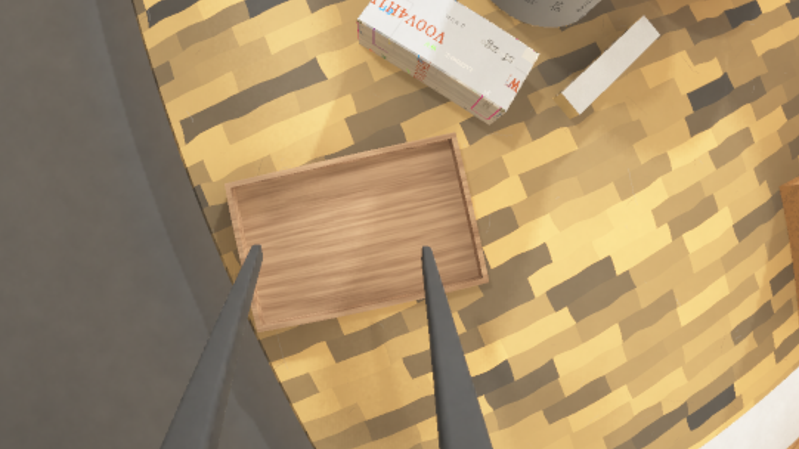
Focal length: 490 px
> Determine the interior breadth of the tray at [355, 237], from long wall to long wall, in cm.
Around 6.7 centimeters
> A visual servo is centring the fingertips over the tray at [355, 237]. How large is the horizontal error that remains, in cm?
Around 0.2 centimeters
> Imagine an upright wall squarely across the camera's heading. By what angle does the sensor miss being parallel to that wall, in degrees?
Around 87°
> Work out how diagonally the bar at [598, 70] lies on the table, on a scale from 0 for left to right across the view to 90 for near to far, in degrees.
Around 41°
